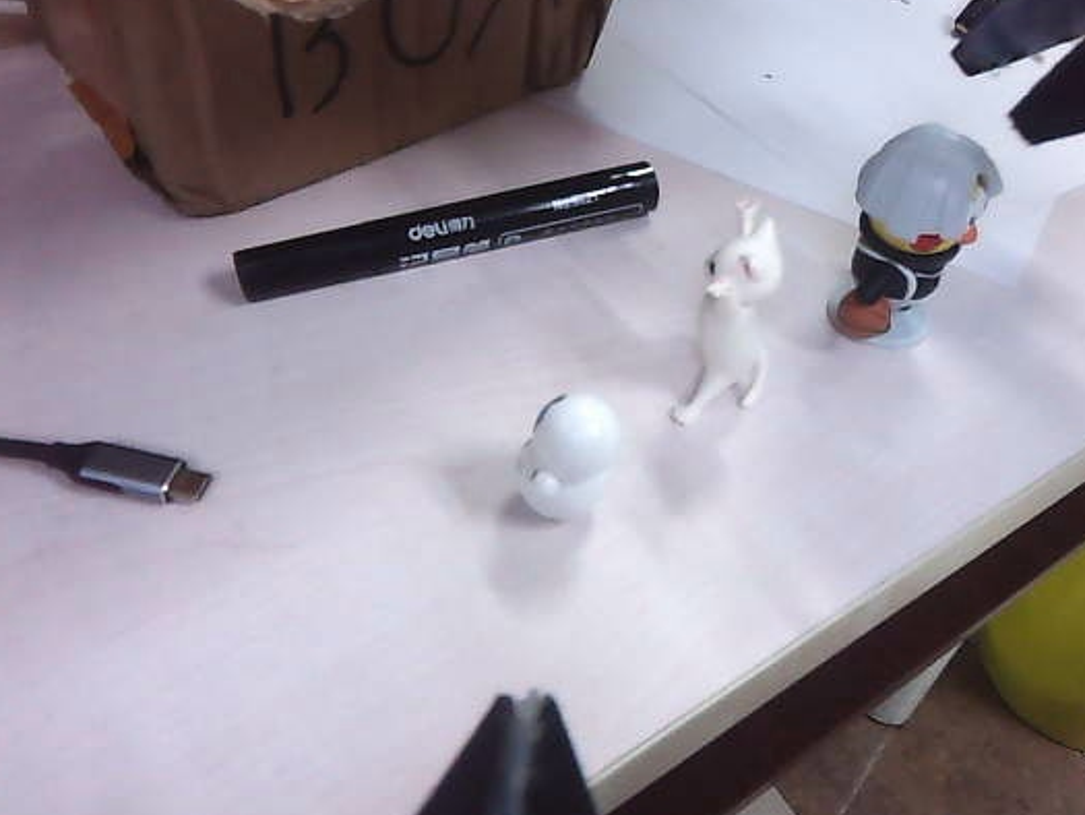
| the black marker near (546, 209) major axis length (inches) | 5 |
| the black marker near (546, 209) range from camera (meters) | 0.31 |
